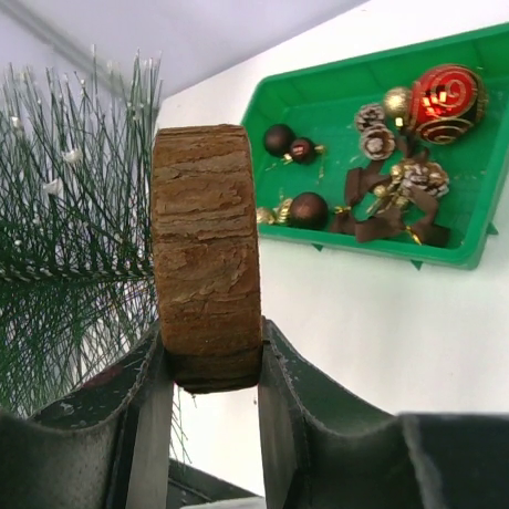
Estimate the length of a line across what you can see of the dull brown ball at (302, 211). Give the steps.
True size ≈ 4.7 cm
Edges: (289, 211), (328, 211)
Apparent size = 328 - 289 = 39 px
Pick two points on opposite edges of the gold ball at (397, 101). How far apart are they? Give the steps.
True size ≈ 3.4 cm
Edges: (397, 87), (397, 117)
Apparent size = 117 - 87 = 30 px
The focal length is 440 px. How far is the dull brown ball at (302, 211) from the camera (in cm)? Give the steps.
Distance = focal length * true size / apparent size = 440 * 4.7 / 39 = 53.0 cm
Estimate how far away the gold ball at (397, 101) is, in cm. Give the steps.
Distance = focal length * true size / apparent size = 440 * 3.4 / 30 = 49.9 cm
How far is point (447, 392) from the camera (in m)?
0.385
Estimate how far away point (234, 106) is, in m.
0.792
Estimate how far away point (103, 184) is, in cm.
14.6
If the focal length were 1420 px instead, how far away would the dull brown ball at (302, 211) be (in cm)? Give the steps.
Distance = focal length * true size / apparent size = 1420 * 4.7 / 39 = 171.1 cm
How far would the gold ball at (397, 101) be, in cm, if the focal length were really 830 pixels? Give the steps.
Distance = focal length * true size / apparent size = 830 * 3.4 / 30 = 94.1 cm
